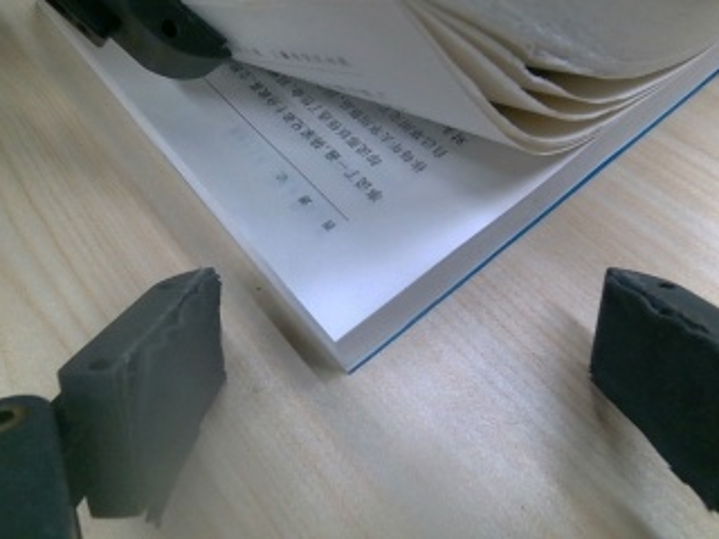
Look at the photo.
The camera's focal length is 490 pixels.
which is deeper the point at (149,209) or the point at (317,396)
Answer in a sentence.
Of the two, the point at (149,209) and the point at (317,396), the farther is the point at (149,209).
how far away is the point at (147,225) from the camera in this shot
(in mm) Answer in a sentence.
The picture puts the point at (147,225) at a depth of 124 millimetres.
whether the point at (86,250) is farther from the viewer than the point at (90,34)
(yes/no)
yes
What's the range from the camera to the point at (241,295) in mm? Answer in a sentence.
The camera is separated from the point at (241,295) by 114 millimetres.
